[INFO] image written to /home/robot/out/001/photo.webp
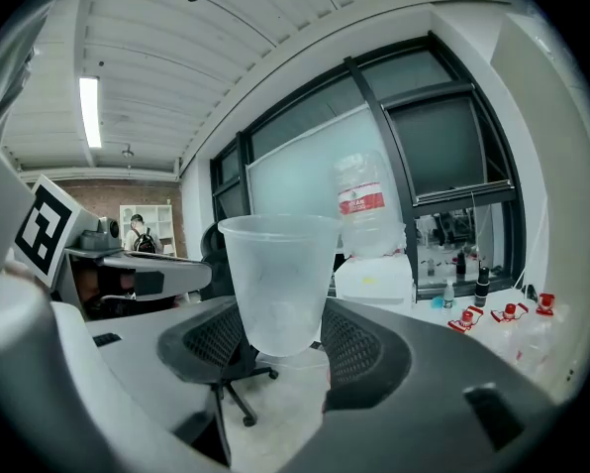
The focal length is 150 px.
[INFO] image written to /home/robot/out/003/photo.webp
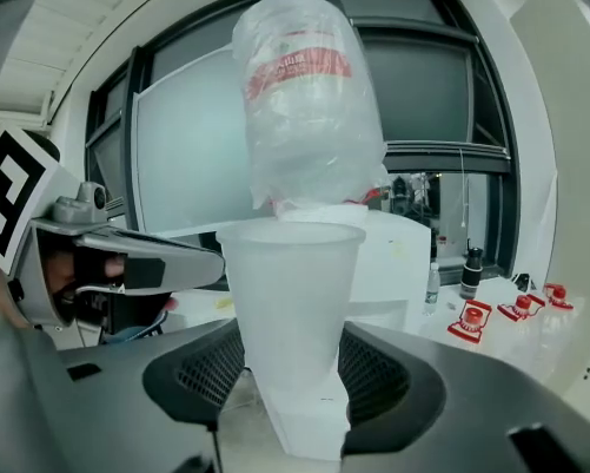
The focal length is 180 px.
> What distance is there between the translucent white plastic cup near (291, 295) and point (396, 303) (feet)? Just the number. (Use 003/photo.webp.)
0.7
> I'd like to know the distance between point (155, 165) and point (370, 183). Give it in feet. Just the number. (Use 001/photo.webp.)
12.6
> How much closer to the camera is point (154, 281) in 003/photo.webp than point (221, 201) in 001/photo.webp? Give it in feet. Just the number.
7.5
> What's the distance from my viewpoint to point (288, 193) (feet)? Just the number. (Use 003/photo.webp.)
0.9
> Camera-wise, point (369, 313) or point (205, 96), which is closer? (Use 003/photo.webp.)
point (369, 313)
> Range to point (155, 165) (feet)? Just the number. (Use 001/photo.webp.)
7.2
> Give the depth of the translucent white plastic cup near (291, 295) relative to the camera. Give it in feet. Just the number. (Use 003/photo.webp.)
0.2
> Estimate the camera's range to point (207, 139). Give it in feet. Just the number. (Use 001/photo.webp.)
6.1
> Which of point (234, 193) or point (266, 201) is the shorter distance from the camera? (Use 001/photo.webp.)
point (266, 201)
